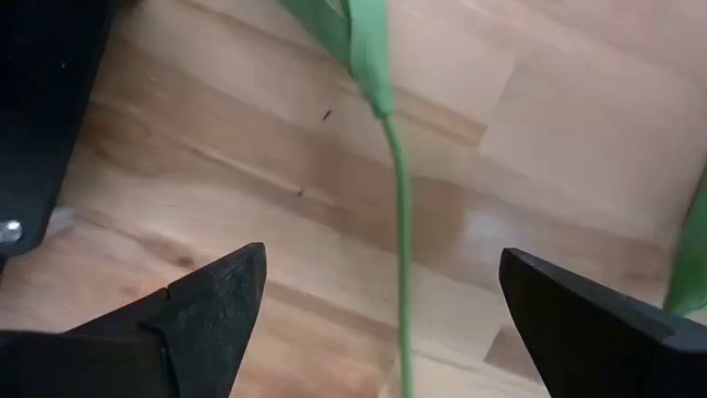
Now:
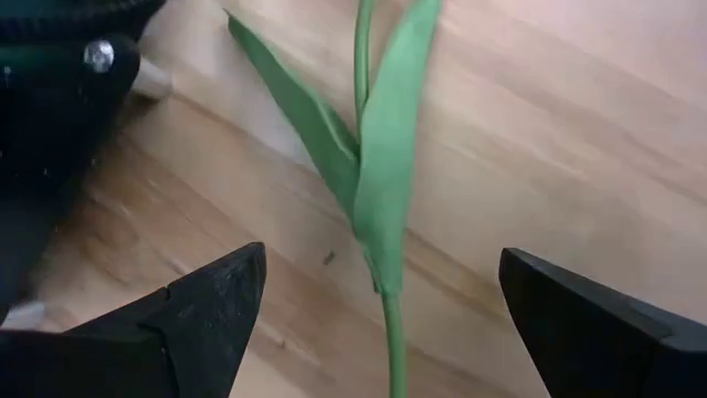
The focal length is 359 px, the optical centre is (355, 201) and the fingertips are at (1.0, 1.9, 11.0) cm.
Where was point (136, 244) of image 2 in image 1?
[150, 138]
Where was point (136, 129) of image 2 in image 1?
[125, 30]
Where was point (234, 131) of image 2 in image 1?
[224, 18]
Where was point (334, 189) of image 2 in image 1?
[332, 51]
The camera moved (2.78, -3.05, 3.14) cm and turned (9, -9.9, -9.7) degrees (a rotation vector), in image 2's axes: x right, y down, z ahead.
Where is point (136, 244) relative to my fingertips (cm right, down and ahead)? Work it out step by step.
In image 1: (150, 138)
Lens distortion: small
Without the rotation = (150, 138) rotated by (-9, 9.9, 9.7) degrees = (236, 172)
Disparity in x = 236 - 136 = 100 px
Pixels from centre = 236 - 355 = -119 px
Depth = (focal length * move right - pixels from centre * move ahead) / disparity = (359 * 2.78 - (-119) * 3.14) / 100 = (998.02 - (-373.66)) / 100 = 1371.68 / 100 = 13.7 cm
Right of the camera ~ -8.5 cm
Down from the camera ~ 1.7 cm
From the fingertips = (right, down, depth) - fingertips = (-8.5, 1.7, 13.7) - (1.0, 1.9, 11.0) = (-9.5, -0.2, 2.7) cm
Between the fingers? no
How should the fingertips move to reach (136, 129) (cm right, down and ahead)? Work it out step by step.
In image 1: (125, 30)
Lens distortion: small
Without the rotation = (125, 30) rotated by (-9, 9.9, 9.7) degrees = (237, 79)
Disparity in x = 237 - 136 = 101 px
Pixels from centre = 237 - 355 = -118 px
Depth = (focal length * move right - pixels from centre * move ahead) / disparity = (359 * 2.78 - (-118) * 3.14) / 101 = (998.02 - (-370.52)) / 101 = 1368.54 / 101 = 13.5 cm
Right of the camera = (x - centre x) * depth / focal length = (136 - 355) * 13.5 / 359 = -8.2 cm
Down from the camera = (y - centre y) * depth / focal length = (129 - 201) * 13.5 / 359 = -2.7 cm
From the fingertips = (right, down, depth) - fingertips = (-8.2, -2.7, 13.5) - (1.0, 1.9, 11.0) = (-9.2, -4.6, 2.5) cm
Between the fingers? no
